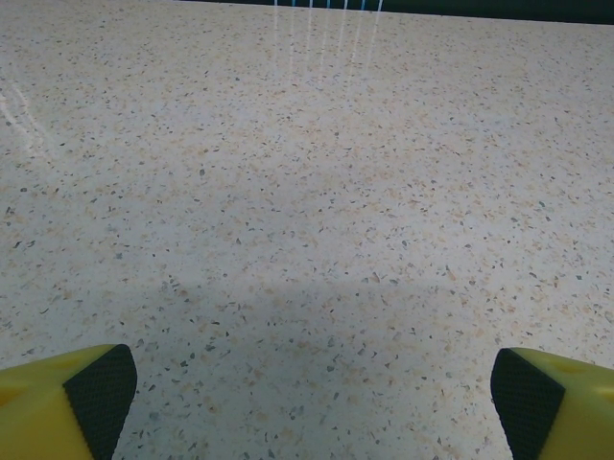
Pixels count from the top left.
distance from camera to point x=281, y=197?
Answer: 22.1 cm
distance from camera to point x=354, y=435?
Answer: 14.6 cm
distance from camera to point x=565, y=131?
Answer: 28.1 cm
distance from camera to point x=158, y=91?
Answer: 27.9 cm
